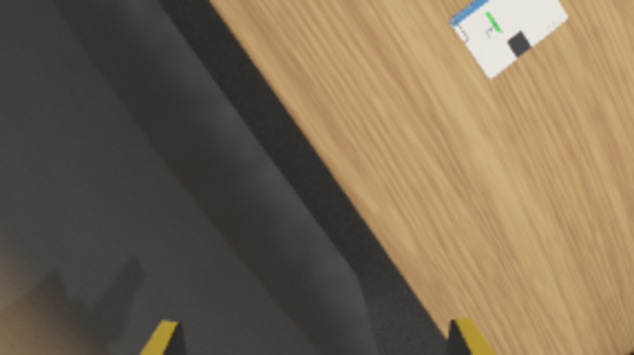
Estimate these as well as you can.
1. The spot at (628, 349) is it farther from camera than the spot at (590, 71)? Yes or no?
yes
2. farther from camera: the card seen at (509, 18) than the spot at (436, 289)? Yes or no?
no
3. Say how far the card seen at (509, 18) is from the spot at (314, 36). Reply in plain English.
It comes to 144 millimetres.
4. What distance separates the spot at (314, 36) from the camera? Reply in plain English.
I'd say 316 millimetres.
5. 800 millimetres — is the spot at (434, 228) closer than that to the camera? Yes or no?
yes
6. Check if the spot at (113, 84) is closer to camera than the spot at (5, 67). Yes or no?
no
